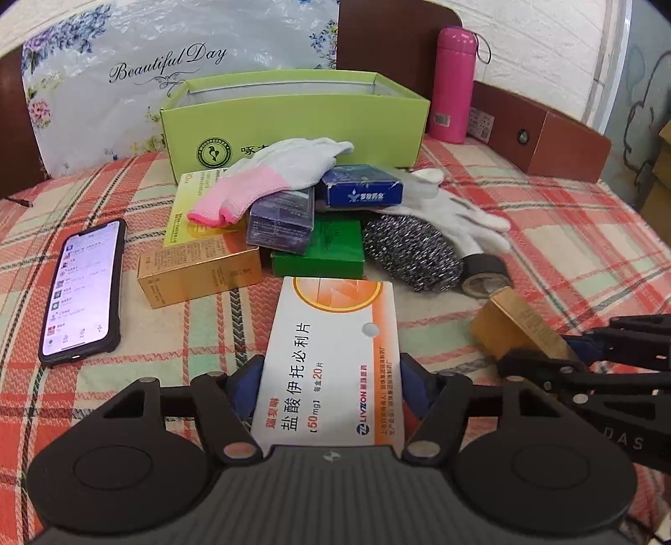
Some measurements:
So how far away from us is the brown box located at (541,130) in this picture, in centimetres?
34 centimetres
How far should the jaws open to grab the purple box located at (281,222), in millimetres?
41 millimetres
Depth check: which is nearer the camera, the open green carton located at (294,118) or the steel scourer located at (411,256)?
The steel scourer
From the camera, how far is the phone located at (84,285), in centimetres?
19 centimetres
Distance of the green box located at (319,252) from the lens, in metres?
0.21 metres
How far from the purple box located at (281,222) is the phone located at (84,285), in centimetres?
17 centimetres
